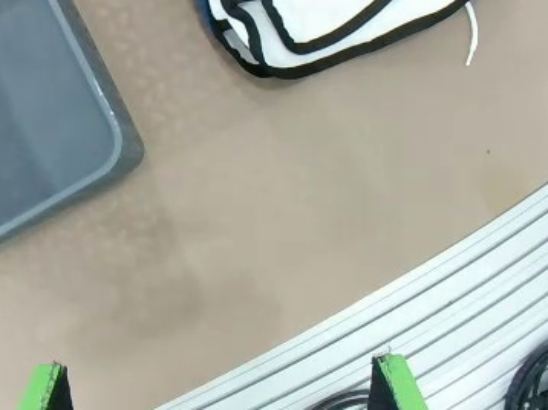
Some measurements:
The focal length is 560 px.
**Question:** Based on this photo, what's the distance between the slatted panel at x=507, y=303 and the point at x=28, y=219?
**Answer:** 528 millimeters

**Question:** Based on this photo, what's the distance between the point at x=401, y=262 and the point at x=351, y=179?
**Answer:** 82 millimeters

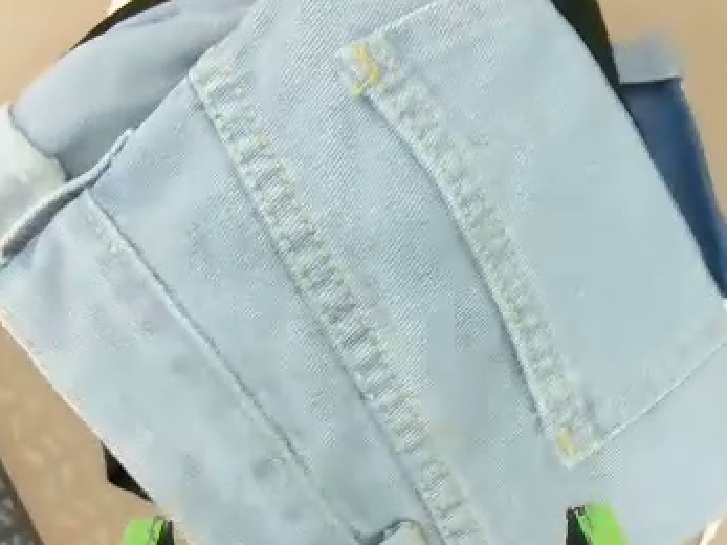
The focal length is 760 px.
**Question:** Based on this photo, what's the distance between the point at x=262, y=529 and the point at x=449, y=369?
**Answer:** 70 millimeters

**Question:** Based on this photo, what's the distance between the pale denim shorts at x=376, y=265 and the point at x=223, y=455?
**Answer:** 68 millimeters

